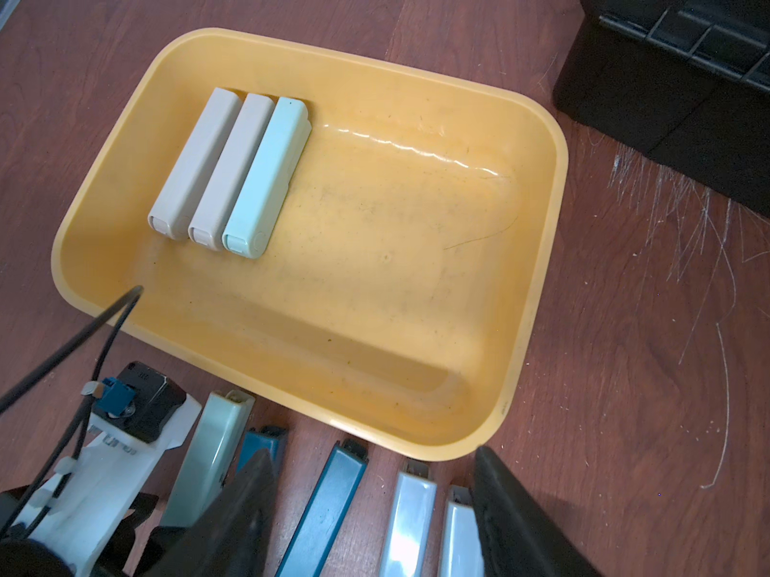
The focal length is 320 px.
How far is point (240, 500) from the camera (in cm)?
7.4
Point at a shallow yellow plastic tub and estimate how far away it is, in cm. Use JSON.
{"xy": [373, 325], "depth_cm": 27.8}
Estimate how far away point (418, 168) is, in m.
0.309
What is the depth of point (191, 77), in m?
0.308
